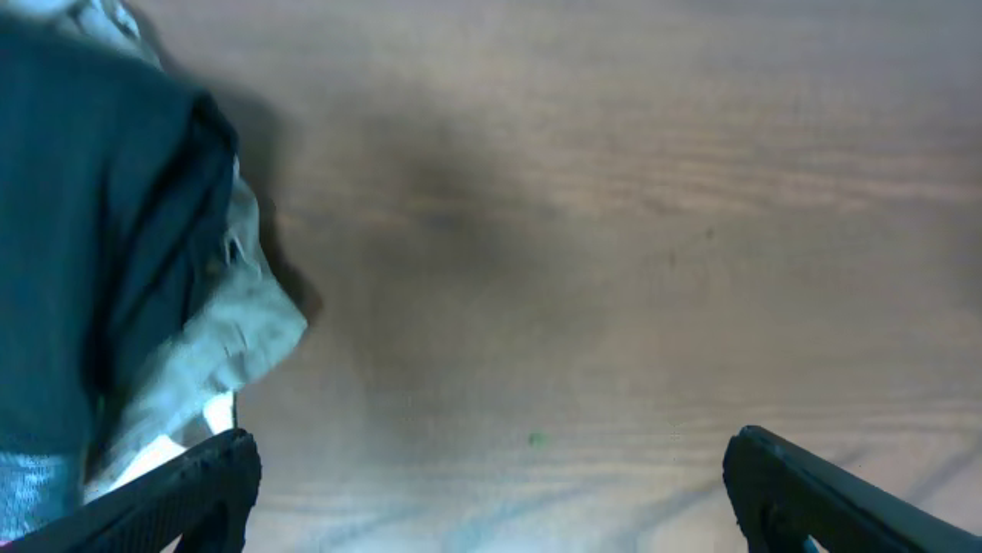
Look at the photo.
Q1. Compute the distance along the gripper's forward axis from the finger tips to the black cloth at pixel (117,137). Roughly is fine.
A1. 0.12 m.

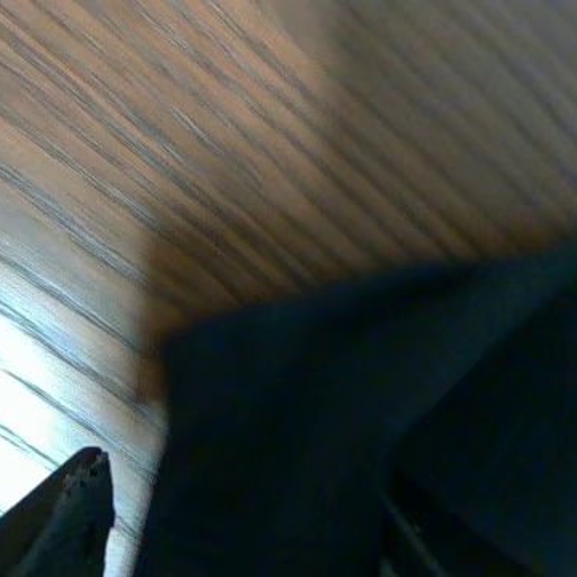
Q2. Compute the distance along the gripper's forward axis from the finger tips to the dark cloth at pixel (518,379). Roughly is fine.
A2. 0.03 m.

